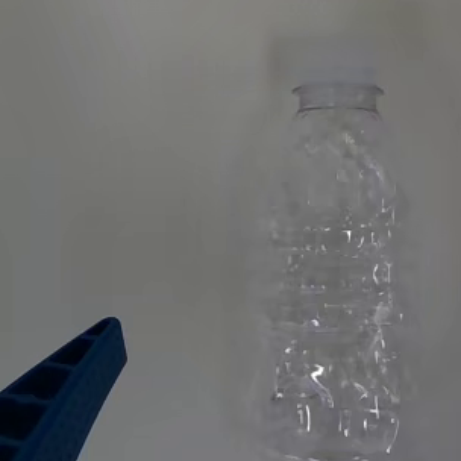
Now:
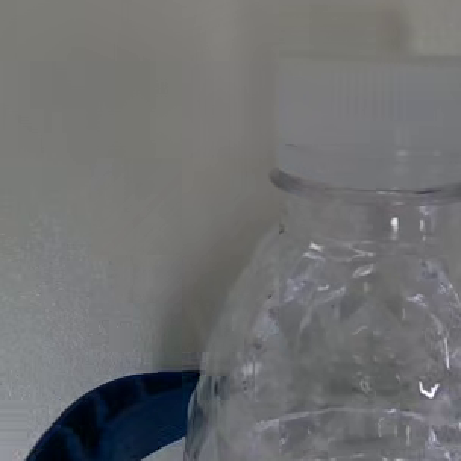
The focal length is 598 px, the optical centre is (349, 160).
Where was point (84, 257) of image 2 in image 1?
[184, 161]
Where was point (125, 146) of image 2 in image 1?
[209, 105]
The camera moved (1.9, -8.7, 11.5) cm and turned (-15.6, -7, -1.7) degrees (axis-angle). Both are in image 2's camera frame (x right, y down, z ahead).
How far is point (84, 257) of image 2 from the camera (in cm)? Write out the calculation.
Same point in image 1: (184, 161)
Lens distortion: small
Corrected for the turn = (184, 161) rotated by (15.6, 7, 1.7) degrees = (259, -8)
Parallax in y = -8 − 257 = -265 px
Pixels from centre = -8 − 160 = -168 px
Depth = (focal length × move down − pixels from centre × move ahead) ÷ parallax = (598 × (-8.7) − (-168) × 11.5) ÷ (-265) = (-5202.6 − (-1932)) ÷ (-265) = -3270.6 ÷ (-265) = 12.3 cm
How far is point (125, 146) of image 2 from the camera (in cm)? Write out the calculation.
Same point in image 1: (209, 105)
Lens distortion: small
Corrected for the turn = (209, 105) rotated by (15.6, 7, 1.7) degrees = (282, -68)
Parallax in y = -68 − 146 = -214 px
Pixels from centre = -68 − 160 = -228 px
Depth = (focal length × move down − pixels from centre × move ahead) ÷ parallax = (598 × (-8.7) − (-228) × 11.5) ÷ (-214) = (-5202.6 − (-2622)) ÷ (-214) = -2580.6 ÷ (-214) = 12.1 cm
